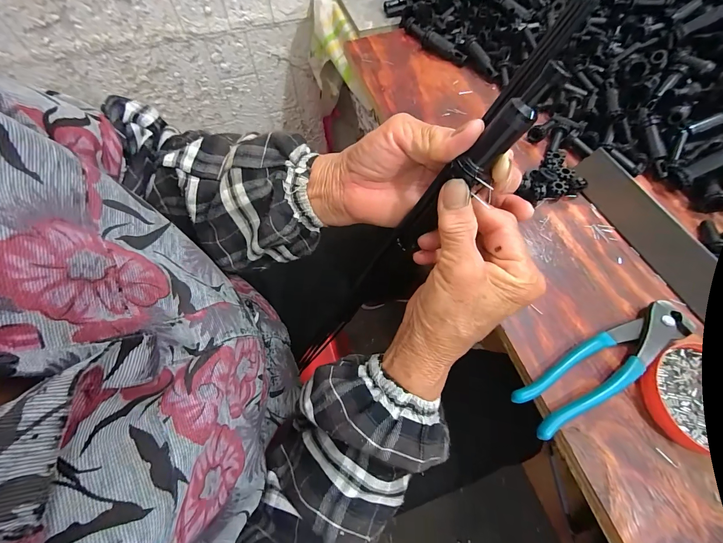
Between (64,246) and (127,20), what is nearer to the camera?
(64,246)

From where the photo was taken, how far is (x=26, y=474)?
3.89 inches

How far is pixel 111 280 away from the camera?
170mm

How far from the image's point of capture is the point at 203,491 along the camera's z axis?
6.98 inches

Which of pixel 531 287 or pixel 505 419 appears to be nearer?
pixel 531 287

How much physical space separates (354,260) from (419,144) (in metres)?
0.374

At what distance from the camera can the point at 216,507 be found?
0.188 metres

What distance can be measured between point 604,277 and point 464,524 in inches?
37.08

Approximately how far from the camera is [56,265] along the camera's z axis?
151 millimetres

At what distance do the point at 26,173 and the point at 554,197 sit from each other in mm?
407

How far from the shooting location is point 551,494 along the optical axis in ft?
3.002

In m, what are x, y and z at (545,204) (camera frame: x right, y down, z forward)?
(0.194, -0.070, 0.336)

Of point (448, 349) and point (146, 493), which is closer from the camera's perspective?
point (146, 493)

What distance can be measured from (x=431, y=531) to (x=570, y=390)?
909mm

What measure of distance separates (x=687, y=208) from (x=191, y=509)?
0.501m

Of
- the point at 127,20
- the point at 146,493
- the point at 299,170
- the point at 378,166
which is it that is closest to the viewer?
the point at 146,493

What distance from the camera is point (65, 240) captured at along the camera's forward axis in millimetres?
155

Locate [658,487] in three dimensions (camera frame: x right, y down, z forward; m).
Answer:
(0.214, 0.156, 0.229)

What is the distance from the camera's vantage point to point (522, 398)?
243 mm

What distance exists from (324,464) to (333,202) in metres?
0.192

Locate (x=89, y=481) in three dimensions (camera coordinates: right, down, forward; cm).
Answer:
(-11.4, 8.8, 13.3)

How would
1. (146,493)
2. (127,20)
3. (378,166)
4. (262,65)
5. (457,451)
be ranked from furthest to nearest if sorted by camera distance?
(262,65) > (127,20) > (457,451) > (378,166) > (146,493)

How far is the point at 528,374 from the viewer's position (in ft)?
0.862
